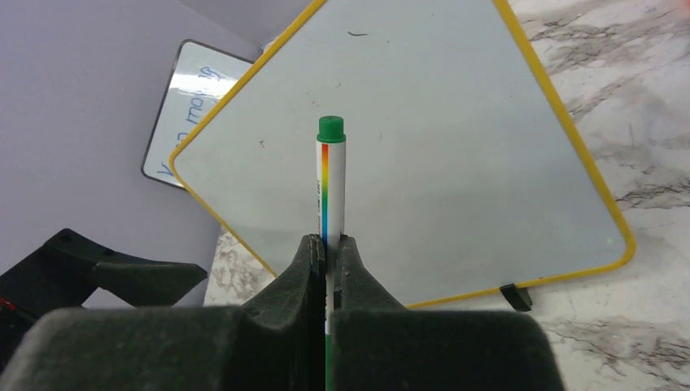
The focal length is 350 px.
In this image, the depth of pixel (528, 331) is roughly 3.2 centimetres.
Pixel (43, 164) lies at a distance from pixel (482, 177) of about 77.0 centimetres.
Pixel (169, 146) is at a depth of 72.5 centimetres.
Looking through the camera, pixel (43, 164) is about 64.5 centimetres away.
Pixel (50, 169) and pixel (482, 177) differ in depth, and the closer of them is pixel (482, 177).
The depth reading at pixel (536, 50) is 37.3 centimetres.
